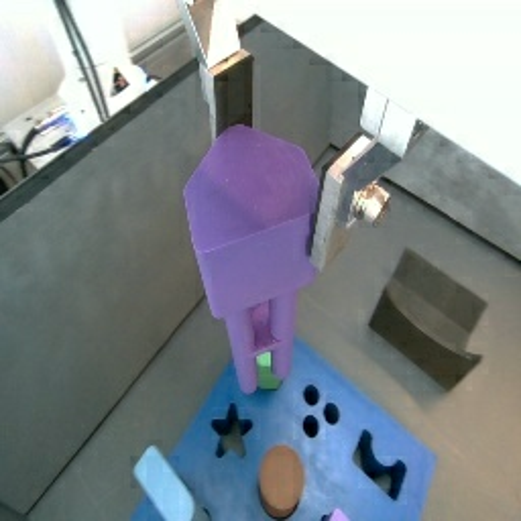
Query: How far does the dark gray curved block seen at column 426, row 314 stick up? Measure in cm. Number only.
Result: 6.5
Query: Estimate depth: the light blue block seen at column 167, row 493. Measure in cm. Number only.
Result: 23.4
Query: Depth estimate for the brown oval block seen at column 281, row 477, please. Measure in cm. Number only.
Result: 28.3
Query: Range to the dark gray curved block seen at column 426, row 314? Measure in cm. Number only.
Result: 46.0
